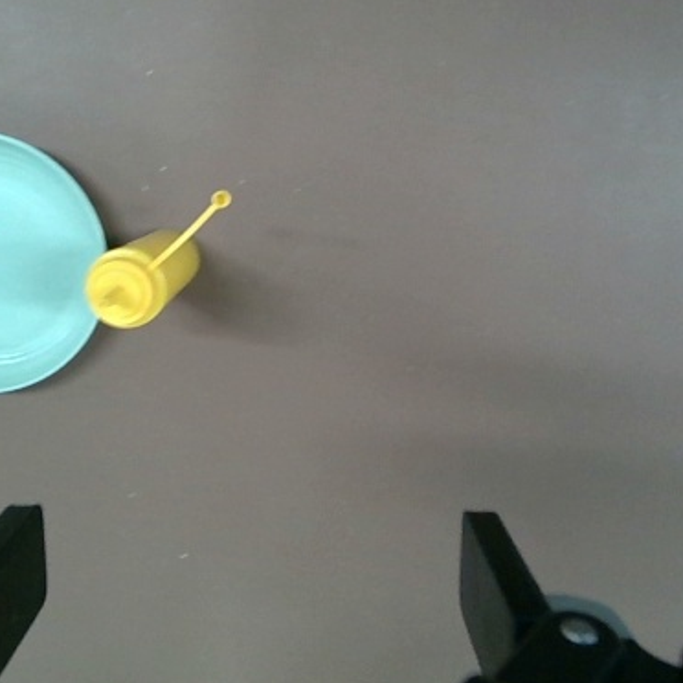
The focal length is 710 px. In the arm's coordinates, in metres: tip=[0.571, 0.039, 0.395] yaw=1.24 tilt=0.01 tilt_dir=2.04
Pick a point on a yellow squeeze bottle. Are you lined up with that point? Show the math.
Yellow squeeze bottle: pixel (140, 274)
Where the gripper would land: (283, 289)
Error right in the image ≈ -0.079 m
Error up in the image ≈ 0.031 m
Image right, in the arm's axes = (cos(yaw), sin(yaw)) = (cos(1.24), sin(1.24)) = (0.325, 0.946)
Image up, in the arm's axes = (-sin(yaw), cos(yaw)) = (-0.946, 0.325)
Move = error right * image right + error up * image up = -0.079 * (0.325, 0.946) + 0.031 * (-0.946, 0.325) = (-0.055, -0.065) m
New position = tip + move = (0.571, 0.039) + (-0.055, -0.065) = (0.516, -0.026) m
Distance to move = sqrt((-0.055)^2 + (-0.065)^2) = 0.085 m
Lined up (within 0.02 m)? 0.085 >= 0.02, so no
